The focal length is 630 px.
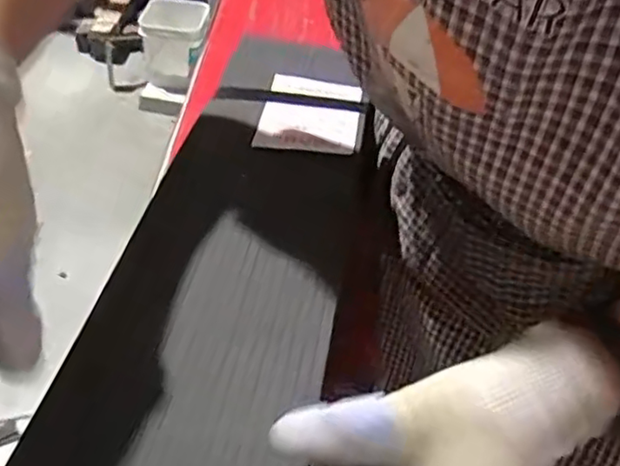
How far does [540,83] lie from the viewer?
9.32 inches

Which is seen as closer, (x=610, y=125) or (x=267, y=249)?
(x=610, y=125)

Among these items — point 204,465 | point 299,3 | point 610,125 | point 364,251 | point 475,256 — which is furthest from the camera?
point 299,3

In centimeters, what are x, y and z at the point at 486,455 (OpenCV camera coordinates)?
(7.1, 8.9, 25.4)

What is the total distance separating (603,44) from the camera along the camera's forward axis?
0.217 meters

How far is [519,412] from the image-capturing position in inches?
10.08

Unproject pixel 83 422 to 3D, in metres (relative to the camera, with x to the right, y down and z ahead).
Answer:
(-0.105, 0.088, 0.296)

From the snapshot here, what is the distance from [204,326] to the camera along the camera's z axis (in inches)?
13.51

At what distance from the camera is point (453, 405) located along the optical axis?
261 mm

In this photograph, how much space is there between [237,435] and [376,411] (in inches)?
2.77

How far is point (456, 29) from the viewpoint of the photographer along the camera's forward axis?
237 millimetres

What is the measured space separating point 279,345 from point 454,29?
18.3 cm

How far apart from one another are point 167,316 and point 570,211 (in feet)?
0.699

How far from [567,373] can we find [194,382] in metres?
0.174

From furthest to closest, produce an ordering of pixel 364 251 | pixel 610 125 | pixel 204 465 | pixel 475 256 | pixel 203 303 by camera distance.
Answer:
pixel 364 251 > pixel 475 256 > pixel 203 303 > pixel 204 465 > pixel 610 125

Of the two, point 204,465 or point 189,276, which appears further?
point 189,276

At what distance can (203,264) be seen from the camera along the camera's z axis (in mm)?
378

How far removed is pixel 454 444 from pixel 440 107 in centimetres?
14.3

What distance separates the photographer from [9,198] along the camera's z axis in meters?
0.255

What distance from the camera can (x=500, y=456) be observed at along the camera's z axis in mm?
254

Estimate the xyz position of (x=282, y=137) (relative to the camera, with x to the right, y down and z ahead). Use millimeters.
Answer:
(-21, -73, 482)

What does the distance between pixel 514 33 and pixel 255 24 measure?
23.40 inches

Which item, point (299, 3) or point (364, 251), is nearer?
point (364, 251)
